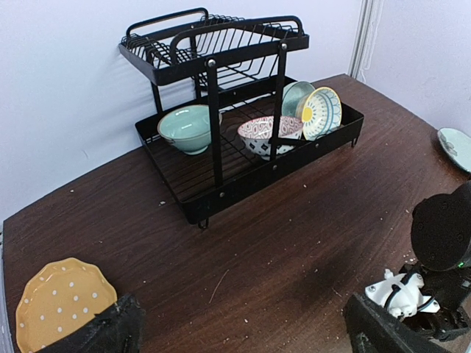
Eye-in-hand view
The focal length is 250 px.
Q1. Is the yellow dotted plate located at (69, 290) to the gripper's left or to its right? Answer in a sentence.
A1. I'd say left.

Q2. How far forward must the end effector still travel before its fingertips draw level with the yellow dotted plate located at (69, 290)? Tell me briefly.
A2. About 125 mm, forward only.

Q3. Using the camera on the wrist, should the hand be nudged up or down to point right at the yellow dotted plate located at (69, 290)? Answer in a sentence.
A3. It's down.

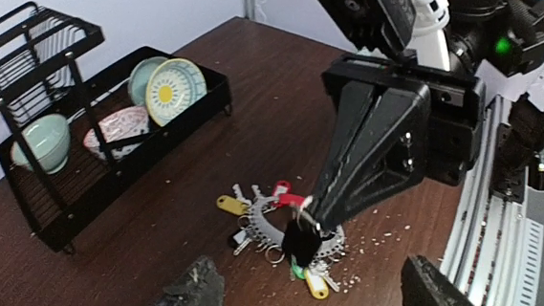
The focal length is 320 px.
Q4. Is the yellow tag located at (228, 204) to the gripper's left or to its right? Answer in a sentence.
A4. I'd say left.

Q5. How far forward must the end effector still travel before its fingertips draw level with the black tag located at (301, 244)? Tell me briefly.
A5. About 44 mm, forward only.

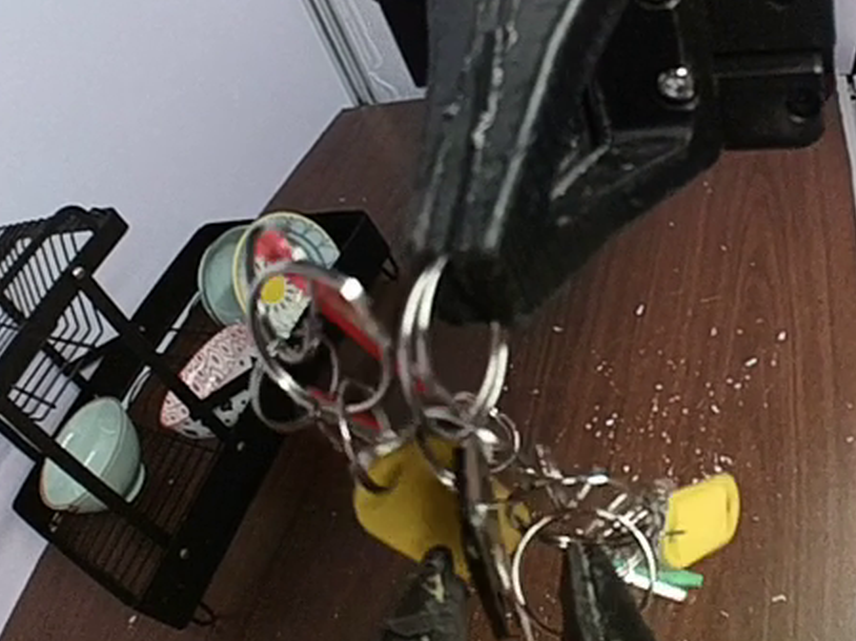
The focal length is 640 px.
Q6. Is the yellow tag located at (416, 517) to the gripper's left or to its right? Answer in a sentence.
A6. I'd say left.

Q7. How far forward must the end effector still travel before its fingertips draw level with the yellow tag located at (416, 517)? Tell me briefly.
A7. About 8 mm, forward only.

